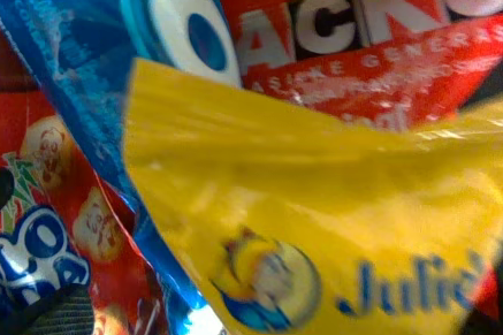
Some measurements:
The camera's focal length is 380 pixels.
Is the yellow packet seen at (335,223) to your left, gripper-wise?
no

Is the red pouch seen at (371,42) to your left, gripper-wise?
no

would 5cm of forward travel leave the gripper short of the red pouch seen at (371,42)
no

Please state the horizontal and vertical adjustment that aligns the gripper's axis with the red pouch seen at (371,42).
3.0cm to the right and 6.1cm up

